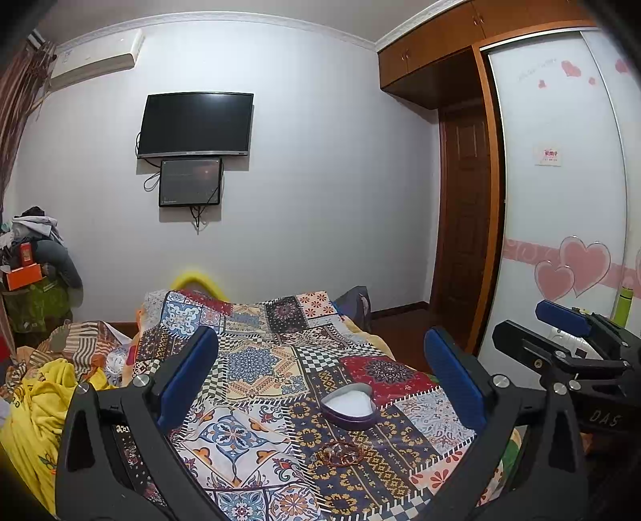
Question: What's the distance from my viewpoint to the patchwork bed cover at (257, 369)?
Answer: Looks like 0.49 m.

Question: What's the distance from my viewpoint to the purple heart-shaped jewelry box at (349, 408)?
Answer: Looks like 0.37 m.

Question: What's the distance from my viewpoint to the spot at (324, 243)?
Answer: Looks like 1.77 m.

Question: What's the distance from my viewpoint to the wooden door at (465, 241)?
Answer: Looks like 1.82 m.

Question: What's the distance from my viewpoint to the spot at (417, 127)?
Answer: Looks like 1.94 m.

